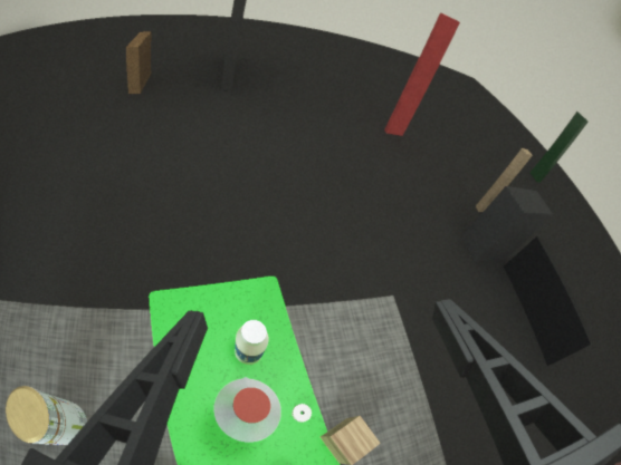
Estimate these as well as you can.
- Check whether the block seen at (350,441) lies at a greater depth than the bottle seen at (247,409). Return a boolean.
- true
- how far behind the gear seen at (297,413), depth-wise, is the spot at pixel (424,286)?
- 39.2 inches
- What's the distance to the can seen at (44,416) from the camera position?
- 7.6 inches
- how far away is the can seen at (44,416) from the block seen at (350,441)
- 14.5 inches
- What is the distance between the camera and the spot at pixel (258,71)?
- 92.0 inches
